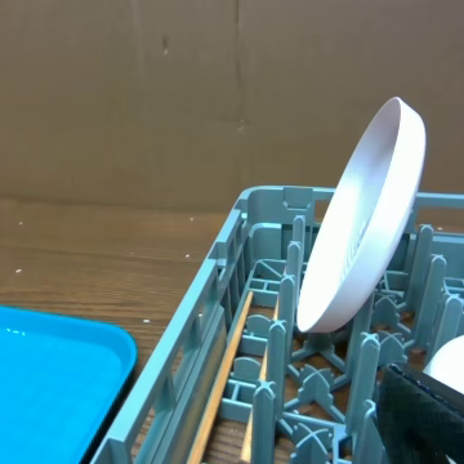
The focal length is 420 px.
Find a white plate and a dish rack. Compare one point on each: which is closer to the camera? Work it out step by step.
White plate: at (401, 139), depth ≈ 24.1 cm
Dish rack: at (249, 264), depth ≈ 44.1 cm
Compare the depths: 24.1 < 44.1
Closer to the camera: white plate
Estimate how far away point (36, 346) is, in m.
0.39
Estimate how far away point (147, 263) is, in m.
0.52
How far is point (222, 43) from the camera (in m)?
0.54
